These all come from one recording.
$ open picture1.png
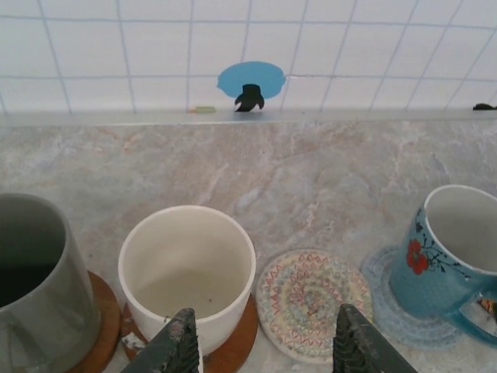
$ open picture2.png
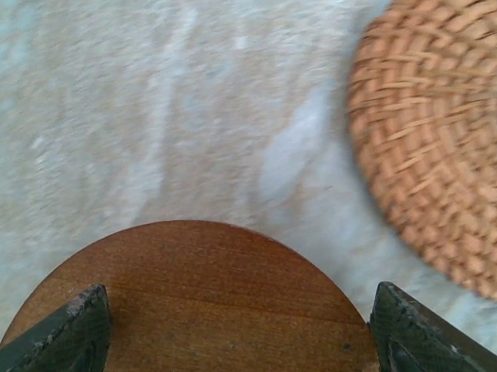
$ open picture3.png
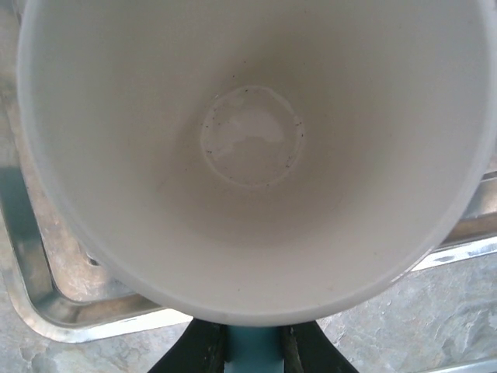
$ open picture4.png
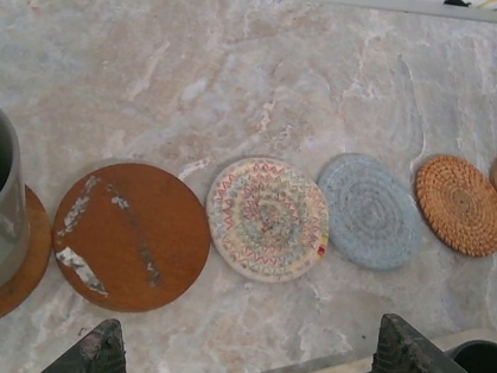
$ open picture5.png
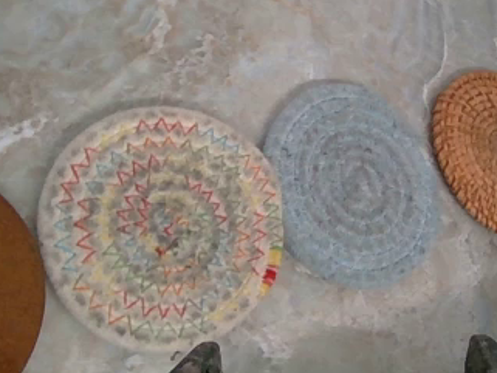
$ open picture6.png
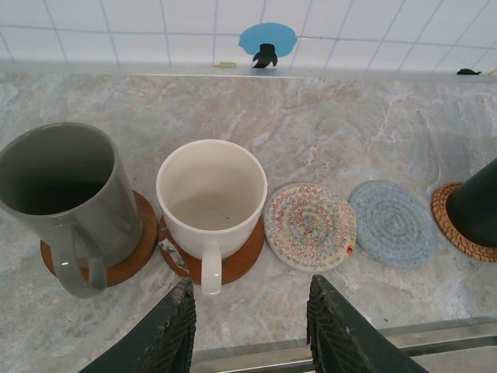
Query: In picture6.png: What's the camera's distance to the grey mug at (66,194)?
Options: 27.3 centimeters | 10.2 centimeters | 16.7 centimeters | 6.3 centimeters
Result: 27.3 centimeters
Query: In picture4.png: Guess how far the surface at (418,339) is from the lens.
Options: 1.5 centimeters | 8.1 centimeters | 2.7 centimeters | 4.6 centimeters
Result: 8.1 centimeters
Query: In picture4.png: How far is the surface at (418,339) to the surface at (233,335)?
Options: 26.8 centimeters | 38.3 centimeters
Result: 26.8 centimeters
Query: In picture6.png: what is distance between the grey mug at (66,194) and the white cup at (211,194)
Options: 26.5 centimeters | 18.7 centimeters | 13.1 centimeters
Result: 13.1 centimeters
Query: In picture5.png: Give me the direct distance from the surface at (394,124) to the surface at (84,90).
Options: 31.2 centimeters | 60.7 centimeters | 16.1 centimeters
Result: 16.1 centimeters
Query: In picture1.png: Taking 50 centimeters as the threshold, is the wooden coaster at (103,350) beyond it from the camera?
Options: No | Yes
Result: No
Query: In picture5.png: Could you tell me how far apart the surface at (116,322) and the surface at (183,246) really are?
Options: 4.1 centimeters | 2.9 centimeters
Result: 4.1 centimeters
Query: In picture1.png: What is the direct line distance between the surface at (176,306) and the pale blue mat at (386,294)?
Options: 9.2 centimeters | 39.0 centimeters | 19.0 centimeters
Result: 19.0 centimeters
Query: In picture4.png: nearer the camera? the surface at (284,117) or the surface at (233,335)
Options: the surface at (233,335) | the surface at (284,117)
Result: the surface at (233,335)
